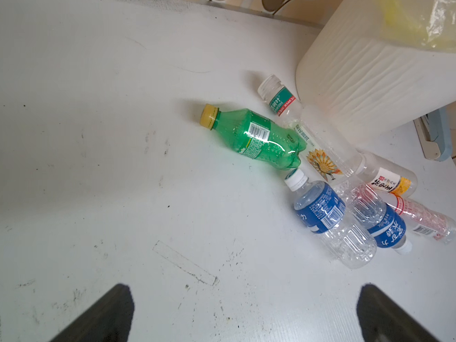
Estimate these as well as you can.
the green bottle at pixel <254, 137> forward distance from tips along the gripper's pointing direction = 24 centimeters
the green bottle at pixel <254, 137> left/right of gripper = right
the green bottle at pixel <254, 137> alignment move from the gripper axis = right: 2 centimeters / down: 2 centimeters
